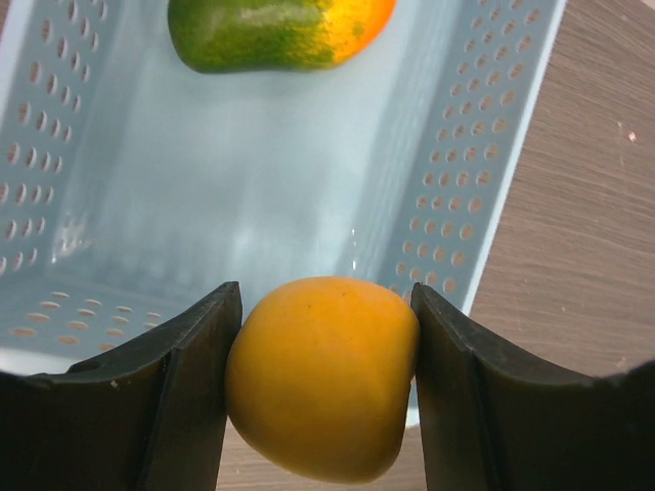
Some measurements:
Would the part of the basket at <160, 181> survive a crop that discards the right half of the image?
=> yes
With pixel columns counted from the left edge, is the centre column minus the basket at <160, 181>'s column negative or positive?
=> positive
